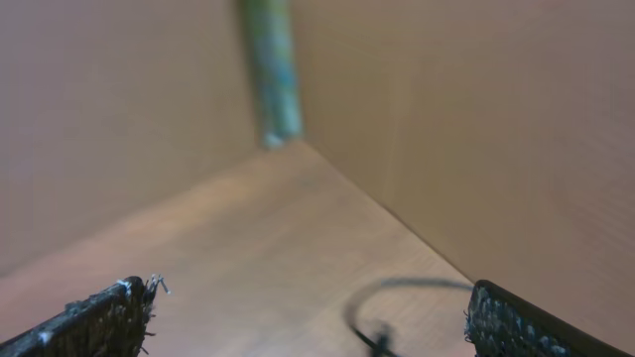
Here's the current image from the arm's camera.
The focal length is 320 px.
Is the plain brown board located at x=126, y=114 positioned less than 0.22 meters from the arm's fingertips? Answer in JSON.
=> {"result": false}
